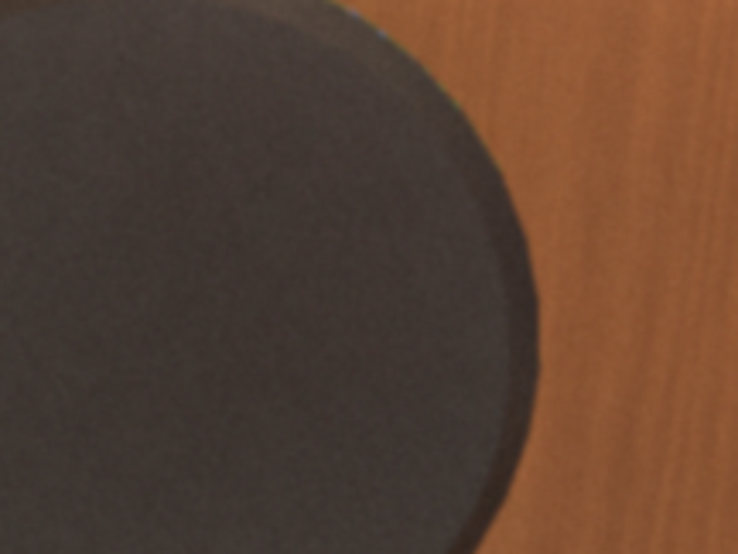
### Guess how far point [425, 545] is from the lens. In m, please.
0.168

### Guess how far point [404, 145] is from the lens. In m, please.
0.159

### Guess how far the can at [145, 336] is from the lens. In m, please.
0.161

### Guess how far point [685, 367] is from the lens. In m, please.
0.203

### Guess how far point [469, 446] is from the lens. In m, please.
0.166

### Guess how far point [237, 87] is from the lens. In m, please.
0.157

